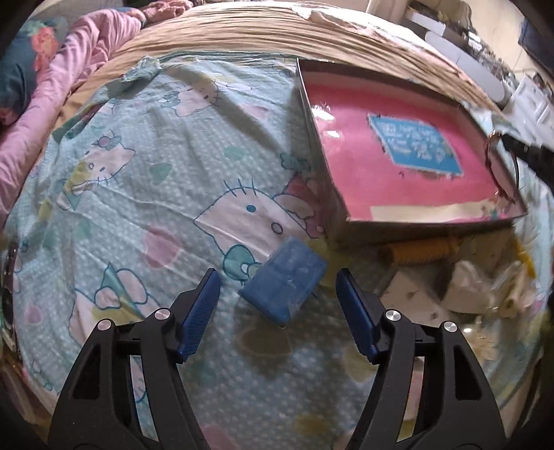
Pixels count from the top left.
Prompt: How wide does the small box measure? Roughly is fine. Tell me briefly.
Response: It's about 3 centimetres across.

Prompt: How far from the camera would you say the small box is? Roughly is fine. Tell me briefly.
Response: The small box sits about 11 centimetres away.

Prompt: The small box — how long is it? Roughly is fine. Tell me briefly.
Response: It's 4 centimetres long.

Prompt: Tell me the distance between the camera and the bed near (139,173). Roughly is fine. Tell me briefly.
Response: 16 centimetres, roughly.

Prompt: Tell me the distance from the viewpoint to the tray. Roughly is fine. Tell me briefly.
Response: Depth: 13 centimetres.

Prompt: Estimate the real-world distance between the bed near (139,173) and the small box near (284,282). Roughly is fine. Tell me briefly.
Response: Approximately 16 centimetres.

